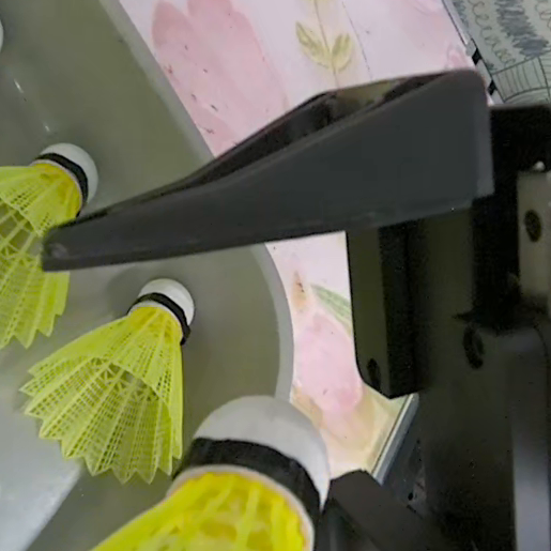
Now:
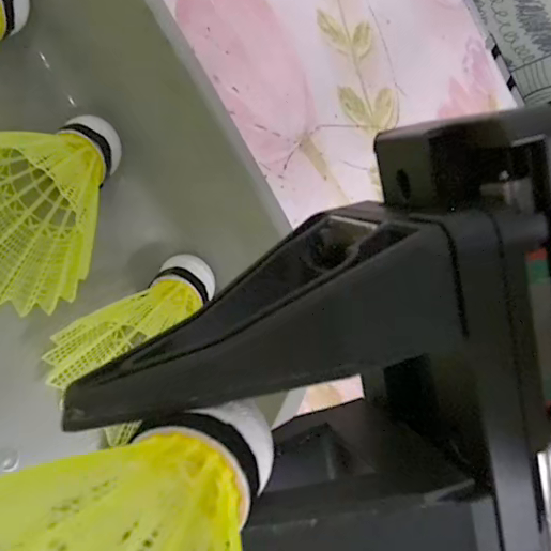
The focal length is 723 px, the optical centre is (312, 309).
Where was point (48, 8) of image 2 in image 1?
[22, 33]
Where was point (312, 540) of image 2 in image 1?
moved
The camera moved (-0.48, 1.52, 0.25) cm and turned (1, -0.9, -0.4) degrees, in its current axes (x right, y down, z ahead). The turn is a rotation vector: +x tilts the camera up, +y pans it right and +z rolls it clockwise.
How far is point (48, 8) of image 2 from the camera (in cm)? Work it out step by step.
Same point in image 1: (22, 33)
Lens distortion: small, but non-square pixels can throw off triangulation
Depth ≈ 29.0 cm
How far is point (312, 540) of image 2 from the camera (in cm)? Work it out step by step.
Same point in image 1: it moved, so can't triangulate
Depth ≈ 14.4 cm
